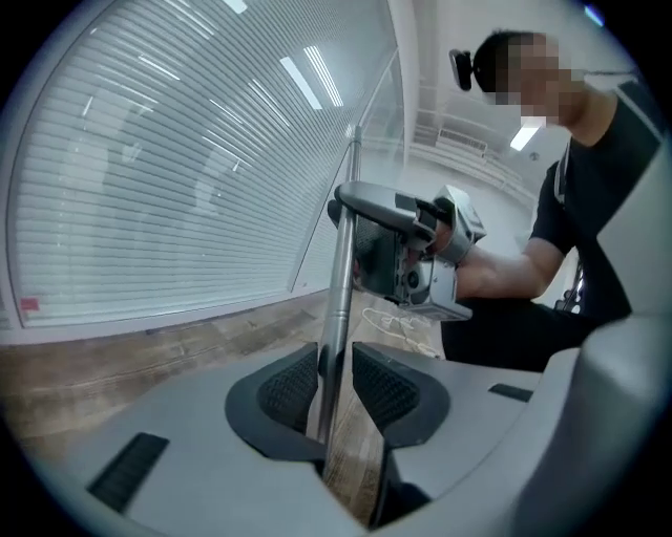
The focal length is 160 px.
Seen from the camera, the spot at (246,246) lies at a depth of 54 cm.
Looking through the camera, the spot at (391,156) is about 166 cm away.
The distance from the spot at (357,295) to the handle at (338,304) is 148 cm.
In the depth comparison of the spot at (357,295) and the handle at (338,304), the closer one is the handle at (338,304).
A straight line from the spot at (278,138) to the spot at (312,270) would be 76 cm long.
The distance from the camera to the spot at (379,248) is 17 cm.
Seen from the camera, the spot at (312,270) lies at a depth of 105 cm.
The distance from the camera to the spot at (278,138) comes out to 45 cm.
